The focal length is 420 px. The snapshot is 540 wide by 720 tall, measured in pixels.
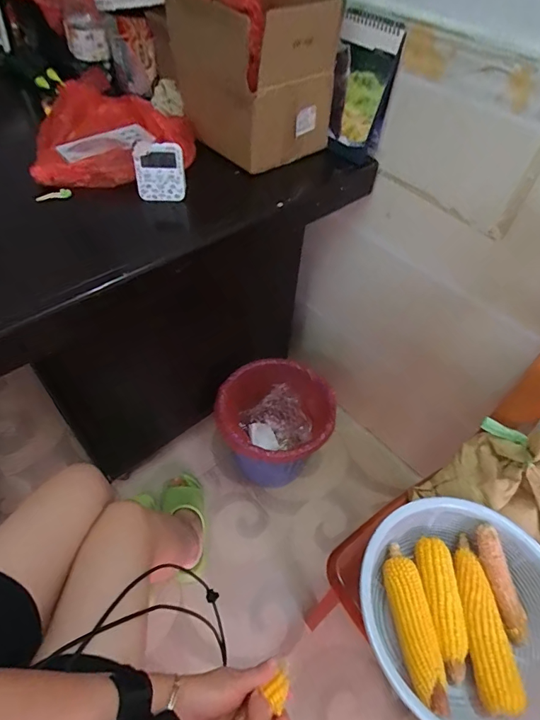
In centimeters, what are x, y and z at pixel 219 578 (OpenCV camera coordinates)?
(-12.6, 54.6, 104.1)

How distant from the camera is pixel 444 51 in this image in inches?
26.02

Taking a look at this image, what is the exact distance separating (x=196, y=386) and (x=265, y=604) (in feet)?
1.803

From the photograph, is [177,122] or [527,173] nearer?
[527,173]

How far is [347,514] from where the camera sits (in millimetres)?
1079

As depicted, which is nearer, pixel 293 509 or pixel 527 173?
pixel 527 173

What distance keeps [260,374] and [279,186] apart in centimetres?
48.4

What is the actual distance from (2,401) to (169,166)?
0.886m

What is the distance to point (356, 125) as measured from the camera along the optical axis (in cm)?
77.6

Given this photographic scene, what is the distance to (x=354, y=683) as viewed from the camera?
888mm

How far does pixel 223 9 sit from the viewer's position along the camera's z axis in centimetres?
56.1

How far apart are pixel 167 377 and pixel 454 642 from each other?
663 millimetres

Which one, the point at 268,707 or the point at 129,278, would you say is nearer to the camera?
the point at 268,707

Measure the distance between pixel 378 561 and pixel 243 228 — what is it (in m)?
0.540

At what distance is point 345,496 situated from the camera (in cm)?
110.8

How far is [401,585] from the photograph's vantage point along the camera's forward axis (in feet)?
1.958

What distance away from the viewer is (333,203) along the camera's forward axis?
80.0 centimetres

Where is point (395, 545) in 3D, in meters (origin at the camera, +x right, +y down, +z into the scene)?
(0.190, 0.281, 0.634)

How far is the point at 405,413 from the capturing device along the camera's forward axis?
1103 millimetres

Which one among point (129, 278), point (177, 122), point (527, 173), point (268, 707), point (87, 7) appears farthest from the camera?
point (87, 7)

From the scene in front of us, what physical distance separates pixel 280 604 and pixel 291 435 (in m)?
0.412

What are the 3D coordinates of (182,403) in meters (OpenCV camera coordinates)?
(-0.206, 0.104, 0.989)

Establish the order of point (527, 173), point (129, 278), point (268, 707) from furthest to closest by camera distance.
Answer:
point (527, 173) > point (129, 278) > point (268, 707)
